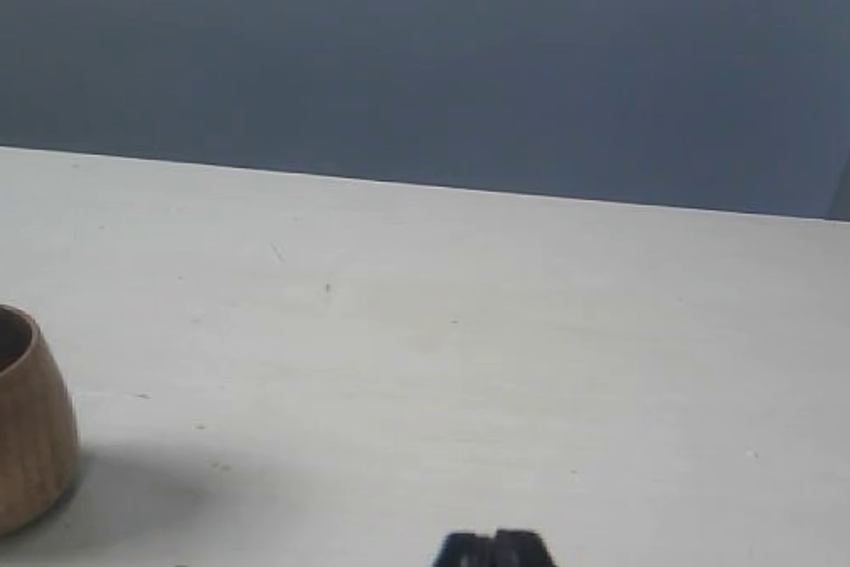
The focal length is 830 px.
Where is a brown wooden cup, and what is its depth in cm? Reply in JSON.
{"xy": [5, 421], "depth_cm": 29.8}
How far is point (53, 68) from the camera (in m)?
0.84
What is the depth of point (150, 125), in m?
0.88
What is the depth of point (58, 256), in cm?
51.7
